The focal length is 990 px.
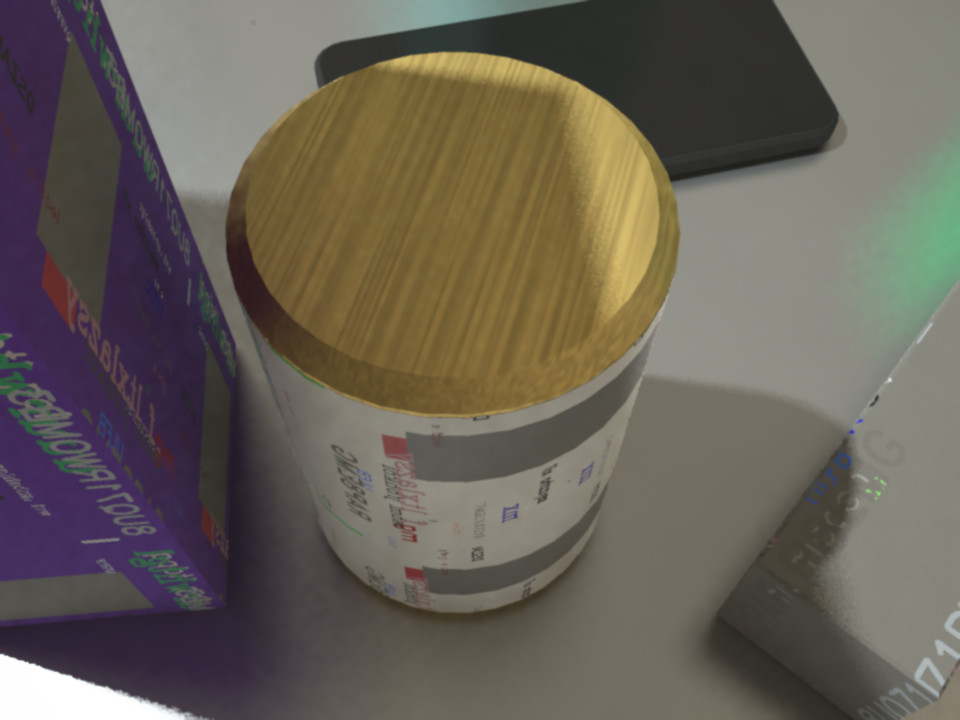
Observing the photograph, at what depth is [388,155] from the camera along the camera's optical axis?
16.2 centimetres

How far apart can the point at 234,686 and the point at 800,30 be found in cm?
27.4

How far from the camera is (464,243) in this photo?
0.153 metres

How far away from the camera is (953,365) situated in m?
0.227

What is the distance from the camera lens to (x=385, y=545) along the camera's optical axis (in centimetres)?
19.8

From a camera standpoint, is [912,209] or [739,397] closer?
[739,397]

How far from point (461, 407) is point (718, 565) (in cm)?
12.4

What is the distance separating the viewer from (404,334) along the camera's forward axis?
5.69 inches

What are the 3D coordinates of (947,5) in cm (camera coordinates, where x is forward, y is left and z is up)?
(34.4, -16.3, 12.4)

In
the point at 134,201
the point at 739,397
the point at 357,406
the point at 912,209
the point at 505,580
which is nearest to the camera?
the point at 357,406

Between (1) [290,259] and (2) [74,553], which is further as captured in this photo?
(2) [74,553]

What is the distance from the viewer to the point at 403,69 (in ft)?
0.564

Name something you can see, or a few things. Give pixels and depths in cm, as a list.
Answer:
- can (454,314): 14.6 cm

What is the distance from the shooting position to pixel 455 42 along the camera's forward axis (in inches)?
12.62

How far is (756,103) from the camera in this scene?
308 mm

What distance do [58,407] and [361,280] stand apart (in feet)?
0.158

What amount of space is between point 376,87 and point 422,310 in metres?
0.047

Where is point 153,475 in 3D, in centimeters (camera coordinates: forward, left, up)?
(18.2, 6.0, -2.1)
